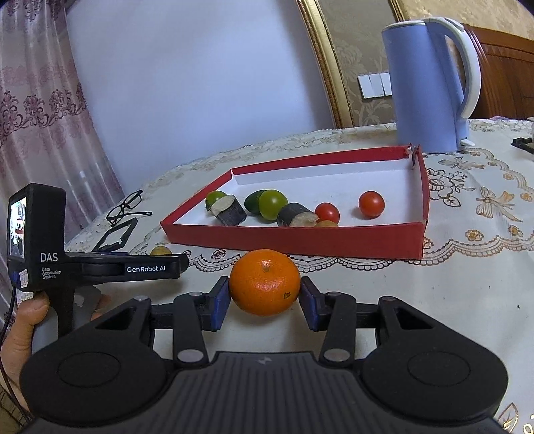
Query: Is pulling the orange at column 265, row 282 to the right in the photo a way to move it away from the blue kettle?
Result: no
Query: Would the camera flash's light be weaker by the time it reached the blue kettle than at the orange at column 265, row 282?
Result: yes
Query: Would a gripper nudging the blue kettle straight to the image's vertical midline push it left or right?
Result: left
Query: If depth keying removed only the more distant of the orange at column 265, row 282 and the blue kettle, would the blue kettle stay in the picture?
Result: no
